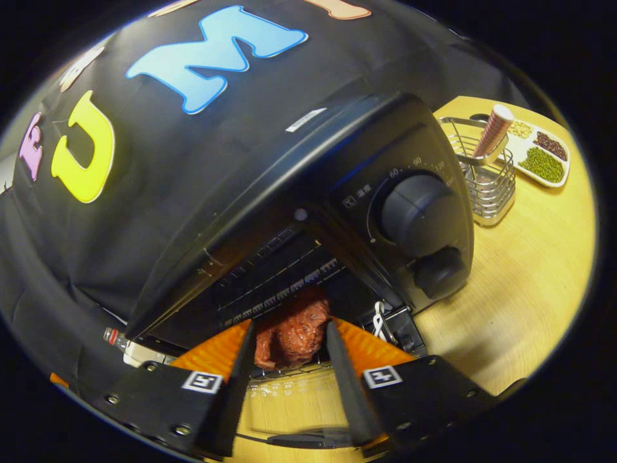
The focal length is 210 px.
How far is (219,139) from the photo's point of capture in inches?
13.13

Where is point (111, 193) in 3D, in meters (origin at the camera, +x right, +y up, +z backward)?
(-0.472, 0.112, -0.321)

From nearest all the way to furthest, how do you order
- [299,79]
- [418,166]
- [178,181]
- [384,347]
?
[418,166], [384,347], [299,79], [178,181]

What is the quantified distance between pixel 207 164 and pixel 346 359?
416mm

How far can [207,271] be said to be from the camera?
8.0cm

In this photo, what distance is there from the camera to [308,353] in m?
0.125

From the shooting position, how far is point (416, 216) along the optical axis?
0.220 ft

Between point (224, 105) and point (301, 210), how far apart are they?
14.79 inches

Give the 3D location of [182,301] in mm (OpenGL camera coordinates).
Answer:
(-70, -45, -95)

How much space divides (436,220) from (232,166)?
386 mm

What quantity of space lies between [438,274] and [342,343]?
2.75 inches

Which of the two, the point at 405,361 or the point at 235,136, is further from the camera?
the point at 235,136

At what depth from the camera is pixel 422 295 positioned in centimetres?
13.7

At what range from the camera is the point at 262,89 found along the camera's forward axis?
11.43 inches

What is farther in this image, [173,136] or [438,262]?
[173,136]

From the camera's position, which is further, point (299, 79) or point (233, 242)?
point (299, 79)

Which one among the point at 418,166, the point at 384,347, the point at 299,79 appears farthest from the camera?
the point at 299,79

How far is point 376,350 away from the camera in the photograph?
88 millimetres

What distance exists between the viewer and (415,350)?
12.3cm

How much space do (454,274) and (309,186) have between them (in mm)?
105

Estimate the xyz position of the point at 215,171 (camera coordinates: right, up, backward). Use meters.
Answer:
(-0.182, 0.139, -0.368)

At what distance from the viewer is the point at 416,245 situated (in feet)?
0.248

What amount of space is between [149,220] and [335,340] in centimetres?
49.6
